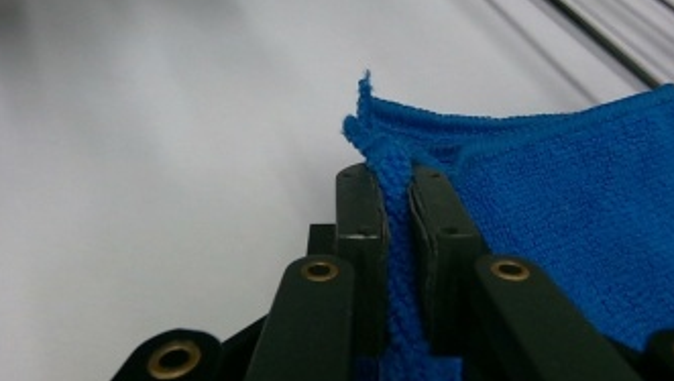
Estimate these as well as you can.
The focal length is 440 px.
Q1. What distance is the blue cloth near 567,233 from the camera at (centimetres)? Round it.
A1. 12

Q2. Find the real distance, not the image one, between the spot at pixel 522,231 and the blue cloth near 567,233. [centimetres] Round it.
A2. 1

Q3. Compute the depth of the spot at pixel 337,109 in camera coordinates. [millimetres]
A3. 182

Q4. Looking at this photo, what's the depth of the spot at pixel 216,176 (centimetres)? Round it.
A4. 17

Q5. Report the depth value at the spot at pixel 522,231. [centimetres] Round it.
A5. 12

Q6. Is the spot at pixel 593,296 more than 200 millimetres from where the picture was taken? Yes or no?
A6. no

